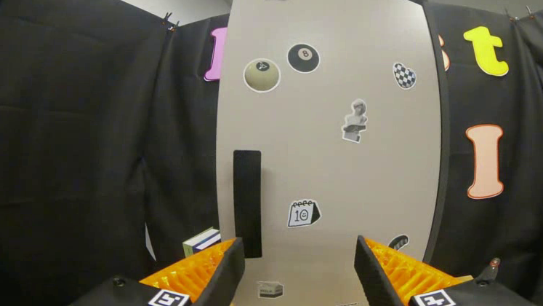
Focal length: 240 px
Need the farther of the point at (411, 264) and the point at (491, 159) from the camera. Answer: The point at (491, 159).
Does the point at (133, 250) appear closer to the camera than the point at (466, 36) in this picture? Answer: No.
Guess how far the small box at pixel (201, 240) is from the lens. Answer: 24.2in.
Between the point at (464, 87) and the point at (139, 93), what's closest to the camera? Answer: The point at (464, 87).
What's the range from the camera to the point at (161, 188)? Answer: 36.5in.
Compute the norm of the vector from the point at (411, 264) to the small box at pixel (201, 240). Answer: 24.5in.
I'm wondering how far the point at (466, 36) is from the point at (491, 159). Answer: 21.8in.
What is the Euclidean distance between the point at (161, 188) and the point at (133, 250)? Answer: 14.3in.
